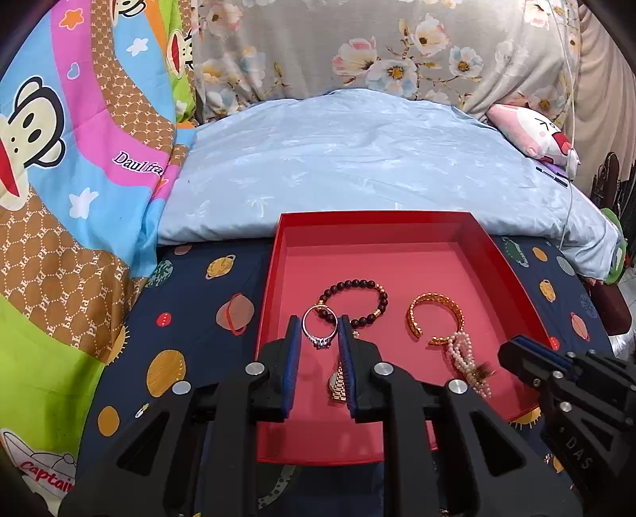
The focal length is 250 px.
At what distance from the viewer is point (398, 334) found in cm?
20.7

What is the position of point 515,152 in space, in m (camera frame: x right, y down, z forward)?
(0.708, -0.380, 0.601)

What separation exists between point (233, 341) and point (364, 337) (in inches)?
4.71

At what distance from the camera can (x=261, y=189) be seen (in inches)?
13.23

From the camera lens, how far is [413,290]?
242 mm

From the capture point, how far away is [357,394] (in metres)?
0.069

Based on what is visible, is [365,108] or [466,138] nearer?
[466,138]

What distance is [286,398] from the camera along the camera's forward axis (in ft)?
0.227

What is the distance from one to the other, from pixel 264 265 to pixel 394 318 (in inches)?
6.14

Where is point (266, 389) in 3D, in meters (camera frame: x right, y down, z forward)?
(-0.017, 0.044, 0.072)

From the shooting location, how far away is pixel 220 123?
659 millimetres

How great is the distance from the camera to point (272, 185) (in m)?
0.345

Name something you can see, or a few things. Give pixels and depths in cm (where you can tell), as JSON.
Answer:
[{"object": "gold watch", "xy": [337, 383]}, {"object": "red tray", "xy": [473, 226], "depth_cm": 25.7}, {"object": "pink plush toy", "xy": [533, 132]}, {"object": "dark bead bracelet", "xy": [353, 295]}, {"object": "gold bangle", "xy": [436, 313]}, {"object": "light blue quilt", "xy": [358, 159], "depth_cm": 41.2}]

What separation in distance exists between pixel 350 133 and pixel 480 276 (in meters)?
0.461

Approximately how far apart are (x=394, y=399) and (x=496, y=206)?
38.0 cm

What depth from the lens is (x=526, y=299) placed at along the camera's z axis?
0.540ft

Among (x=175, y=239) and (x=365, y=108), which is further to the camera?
(x=365, y=108)

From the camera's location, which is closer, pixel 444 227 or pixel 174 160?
pixel 444 227
